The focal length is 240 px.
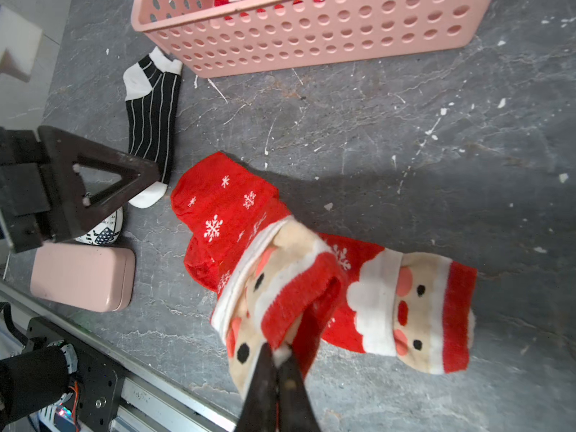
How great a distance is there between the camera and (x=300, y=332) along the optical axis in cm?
8.8

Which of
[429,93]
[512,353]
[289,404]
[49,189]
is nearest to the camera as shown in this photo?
[289,404]

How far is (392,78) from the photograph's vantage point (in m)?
0.21

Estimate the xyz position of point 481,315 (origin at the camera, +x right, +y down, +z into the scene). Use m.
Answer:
(0.135, 0.065, 0.173)

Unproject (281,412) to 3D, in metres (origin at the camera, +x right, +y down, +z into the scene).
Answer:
(-0.002, 0.046, 0.061)

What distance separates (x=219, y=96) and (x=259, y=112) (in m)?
0.06

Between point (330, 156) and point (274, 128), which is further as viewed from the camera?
point (274, 128)

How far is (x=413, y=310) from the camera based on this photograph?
175 mm

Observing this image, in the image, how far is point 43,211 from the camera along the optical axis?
0.14m

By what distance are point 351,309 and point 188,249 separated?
0.16 meters

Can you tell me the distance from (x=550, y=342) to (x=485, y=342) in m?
0.03

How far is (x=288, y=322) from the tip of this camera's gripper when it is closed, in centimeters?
2.0

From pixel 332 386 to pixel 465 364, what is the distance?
0.316 feet

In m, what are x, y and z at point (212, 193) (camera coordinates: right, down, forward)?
(-0.073, -0.021, 0.233)

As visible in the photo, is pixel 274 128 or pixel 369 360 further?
pixel 274 128

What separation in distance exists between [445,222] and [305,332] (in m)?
0.15

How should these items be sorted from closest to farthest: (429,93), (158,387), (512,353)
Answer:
1. (512,353)
2. (429,93)
3. (158,387)

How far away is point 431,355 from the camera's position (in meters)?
0.17

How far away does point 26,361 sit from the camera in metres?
0.26

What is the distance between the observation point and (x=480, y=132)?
186mm

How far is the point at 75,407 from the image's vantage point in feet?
0.90

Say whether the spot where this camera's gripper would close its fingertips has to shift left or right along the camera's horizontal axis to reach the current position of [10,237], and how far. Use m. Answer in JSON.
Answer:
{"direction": "left", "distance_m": 0.147}

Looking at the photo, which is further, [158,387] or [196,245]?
[158,387]

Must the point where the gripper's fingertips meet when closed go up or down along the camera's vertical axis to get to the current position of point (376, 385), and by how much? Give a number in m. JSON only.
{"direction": "down", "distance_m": 0.072}

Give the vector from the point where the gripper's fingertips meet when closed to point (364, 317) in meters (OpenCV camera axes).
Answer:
(0.060, 0.021, 0.091)

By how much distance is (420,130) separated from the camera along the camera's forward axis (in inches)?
7.89

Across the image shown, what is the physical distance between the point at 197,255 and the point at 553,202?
0.28m
